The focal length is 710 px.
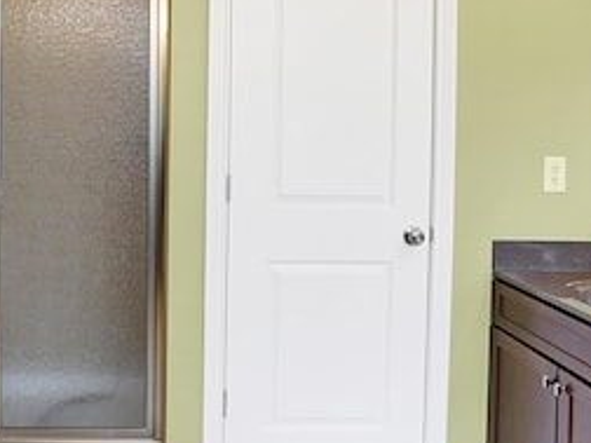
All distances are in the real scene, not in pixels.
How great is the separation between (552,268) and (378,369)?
0.70 m

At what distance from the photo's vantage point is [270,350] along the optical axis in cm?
254

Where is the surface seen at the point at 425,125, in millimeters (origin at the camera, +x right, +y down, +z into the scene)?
(433, -341, 2514)

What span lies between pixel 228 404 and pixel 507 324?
97 centimetres

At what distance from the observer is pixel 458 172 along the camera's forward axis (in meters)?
2.58

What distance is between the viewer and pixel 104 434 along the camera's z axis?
275 cm

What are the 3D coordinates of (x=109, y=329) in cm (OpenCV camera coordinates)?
(-72, 41, 271)

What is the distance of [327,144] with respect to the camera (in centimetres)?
245

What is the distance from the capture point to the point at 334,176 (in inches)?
97.5

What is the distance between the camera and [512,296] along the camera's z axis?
2548 millimetres

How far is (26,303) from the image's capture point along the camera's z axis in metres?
2.63

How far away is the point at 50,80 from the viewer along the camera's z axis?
250 centimetres

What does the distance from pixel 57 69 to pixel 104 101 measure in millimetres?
216

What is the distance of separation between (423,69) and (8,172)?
1.56 metres

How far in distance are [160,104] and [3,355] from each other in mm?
1132

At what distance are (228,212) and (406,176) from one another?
0.63 metres

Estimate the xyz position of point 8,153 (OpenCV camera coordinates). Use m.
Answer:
(-1.09, -0.25, 2.53)

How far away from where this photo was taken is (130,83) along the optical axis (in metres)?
2.56
